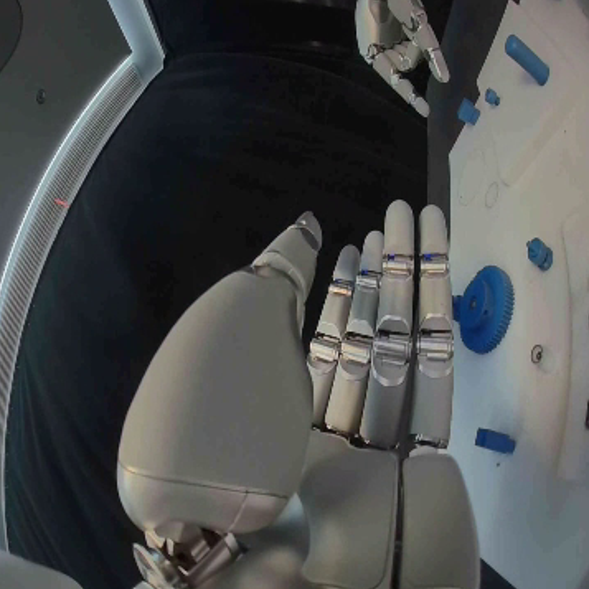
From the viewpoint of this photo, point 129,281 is 0.624 m away.
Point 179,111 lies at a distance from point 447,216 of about 1.111 m.
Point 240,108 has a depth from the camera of 0.801 m.
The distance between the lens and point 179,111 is 0.826 m.
